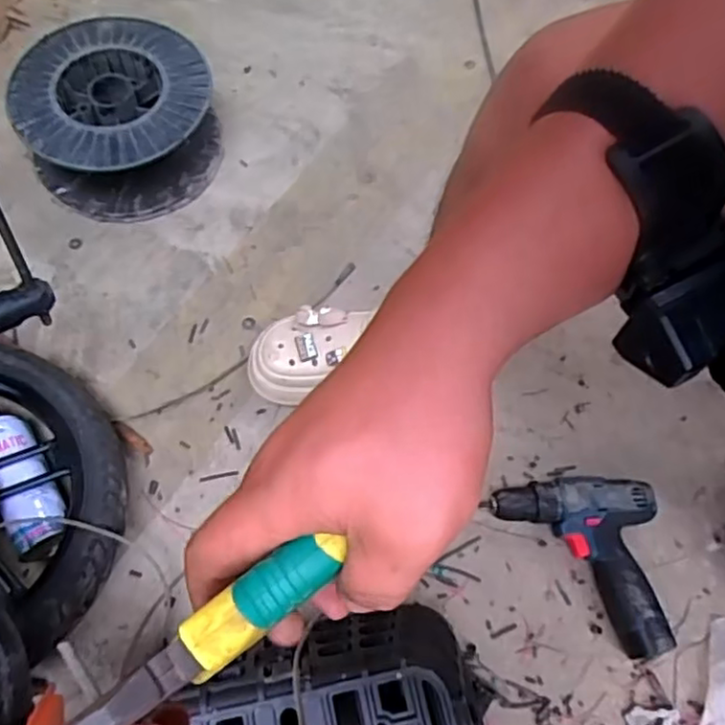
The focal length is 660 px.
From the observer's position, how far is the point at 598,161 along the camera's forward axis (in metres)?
0.233

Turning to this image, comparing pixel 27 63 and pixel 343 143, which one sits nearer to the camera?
pixel 27 63

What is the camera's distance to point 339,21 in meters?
1.216

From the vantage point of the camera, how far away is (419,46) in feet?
3.934

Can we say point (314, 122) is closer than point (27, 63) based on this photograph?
No

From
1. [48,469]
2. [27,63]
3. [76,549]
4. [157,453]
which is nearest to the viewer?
[76,549]

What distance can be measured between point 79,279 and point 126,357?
0.144 m

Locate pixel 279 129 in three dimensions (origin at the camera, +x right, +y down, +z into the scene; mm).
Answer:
(-133, -369, 1057)

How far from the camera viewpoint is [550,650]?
2.440 ft

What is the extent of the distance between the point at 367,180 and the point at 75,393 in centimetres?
55.3

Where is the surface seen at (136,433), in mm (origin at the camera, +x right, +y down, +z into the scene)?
(-275, 86, 789)

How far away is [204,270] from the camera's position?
914 mm

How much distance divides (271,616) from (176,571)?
1.851 feet

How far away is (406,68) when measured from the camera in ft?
3.863

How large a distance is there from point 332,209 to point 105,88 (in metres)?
0.359

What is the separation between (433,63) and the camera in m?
1.190

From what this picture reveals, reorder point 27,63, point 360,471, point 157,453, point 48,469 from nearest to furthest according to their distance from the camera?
1. point 360,471
2. point 48,469
3. point 157,453
4. point 27,63

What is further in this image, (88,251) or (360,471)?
(88,251)

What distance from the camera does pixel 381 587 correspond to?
0.220m

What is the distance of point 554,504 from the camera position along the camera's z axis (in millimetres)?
765

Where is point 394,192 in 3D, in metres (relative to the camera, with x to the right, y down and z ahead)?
(0.047, -0.258, 1.025)

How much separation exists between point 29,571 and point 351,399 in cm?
66.3

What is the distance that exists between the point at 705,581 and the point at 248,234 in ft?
2.414
